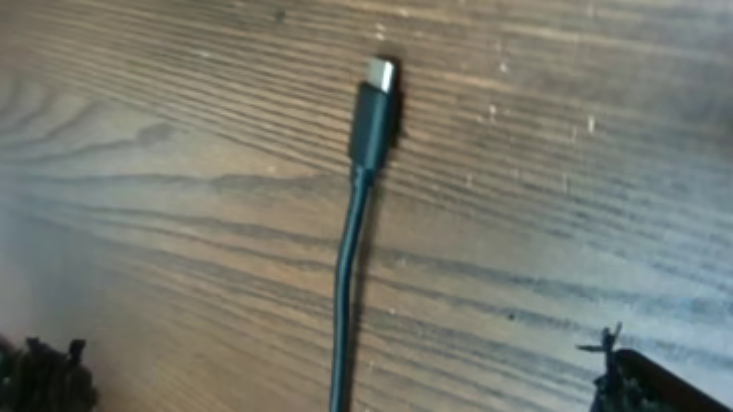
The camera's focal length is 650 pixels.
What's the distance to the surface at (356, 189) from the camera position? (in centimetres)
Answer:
Close to 16.9 centimetres.
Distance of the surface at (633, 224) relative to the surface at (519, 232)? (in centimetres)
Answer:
Somewhere around 2.6 centimetres.
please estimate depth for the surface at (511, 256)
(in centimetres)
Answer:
The surface at (511, 256) sits about 15.9 centimetres away.
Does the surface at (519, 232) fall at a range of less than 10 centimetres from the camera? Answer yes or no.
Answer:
no
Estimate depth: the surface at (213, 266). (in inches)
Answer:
Looks like 9.5 inches.
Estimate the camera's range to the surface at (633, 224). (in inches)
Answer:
5.4 inches from the camera.
